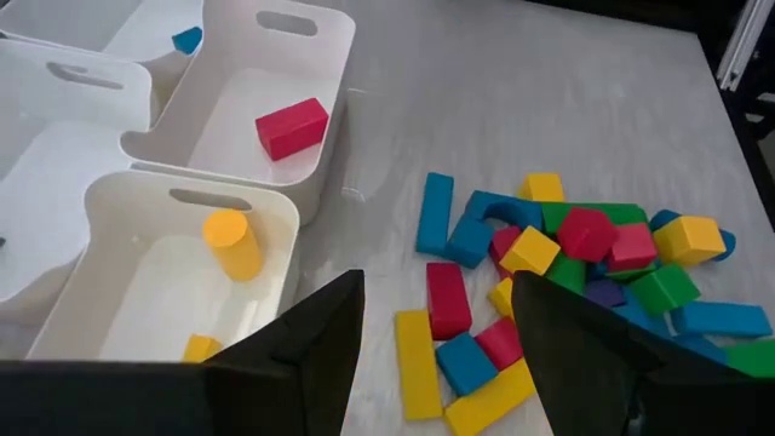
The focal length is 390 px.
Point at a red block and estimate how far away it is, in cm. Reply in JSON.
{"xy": [292, 128], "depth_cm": 34.5}
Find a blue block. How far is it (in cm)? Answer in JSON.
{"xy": [469, 369], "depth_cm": 27.7}
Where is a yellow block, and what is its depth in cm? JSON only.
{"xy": [420, 393], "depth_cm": 27.4}
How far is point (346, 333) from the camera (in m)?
0.087
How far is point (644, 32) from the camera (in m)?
0.533
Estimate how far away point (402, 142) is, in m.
0.397
